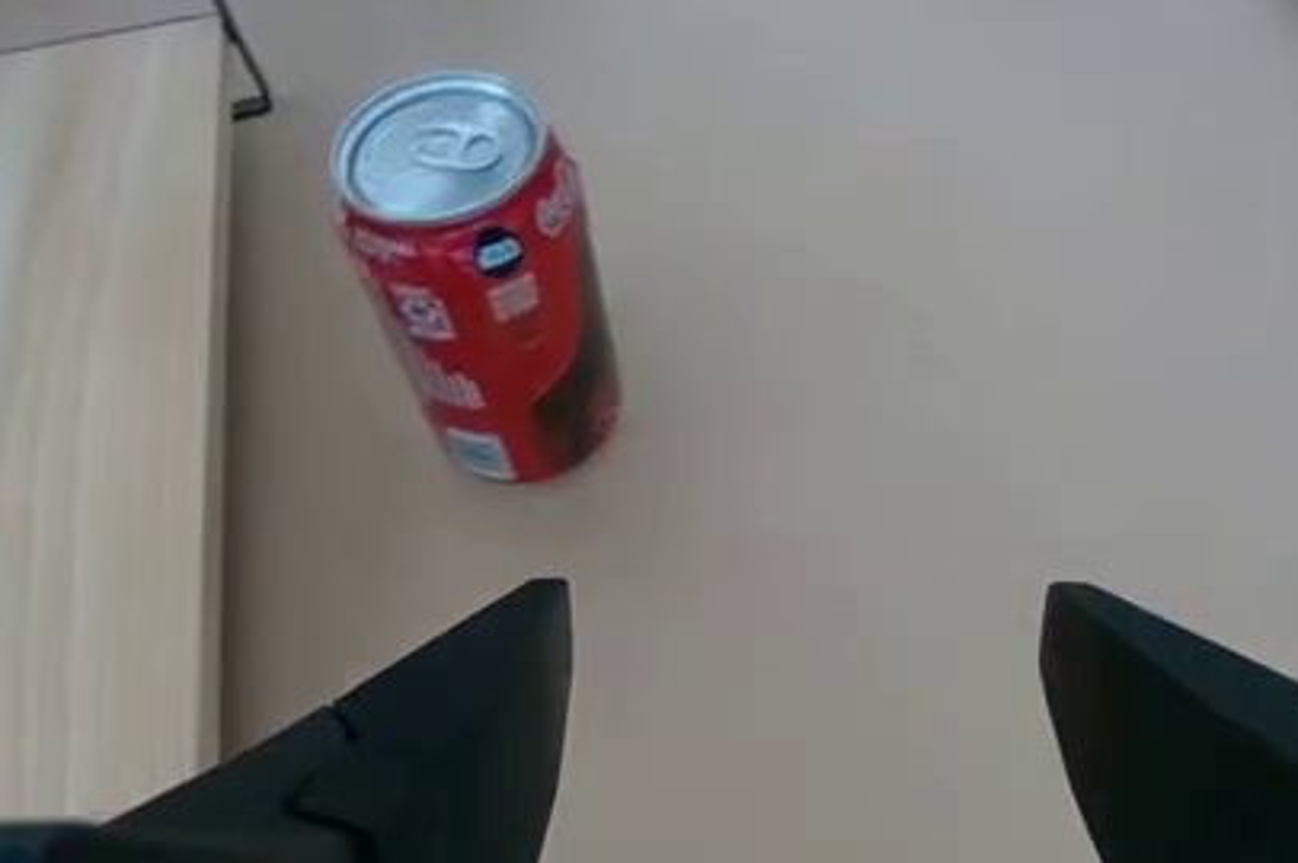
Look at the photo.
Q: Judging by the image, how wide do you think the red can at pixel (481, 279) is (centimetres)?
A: 5.7 cm
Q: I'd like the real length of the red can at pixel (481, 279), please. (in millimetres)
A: 122 mm
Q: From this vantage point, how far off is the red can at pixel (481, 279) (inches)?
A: 10.0 in
